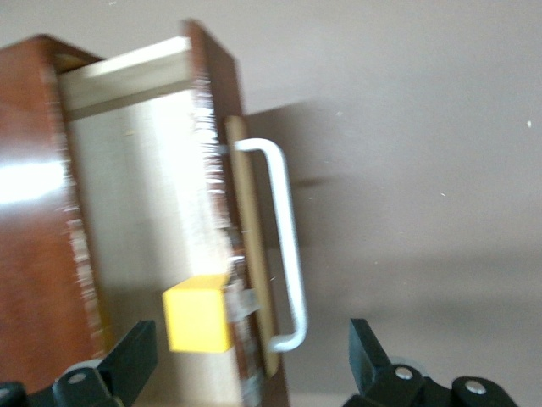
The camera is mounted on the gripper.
fingertips to the yellow block at (x=195, y=304)	7 cm
range to the handle at (x=281, y=342) from gripper tips	10 cm
